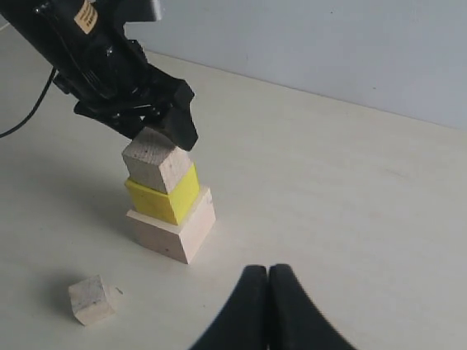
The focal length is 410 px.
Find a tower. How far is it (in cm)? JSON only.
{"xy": [169, 202], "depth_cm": 46.7}
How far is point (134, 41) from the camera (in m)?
0.367
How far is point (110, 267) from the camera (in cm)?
56.3
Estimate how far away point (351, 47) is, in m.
0.683
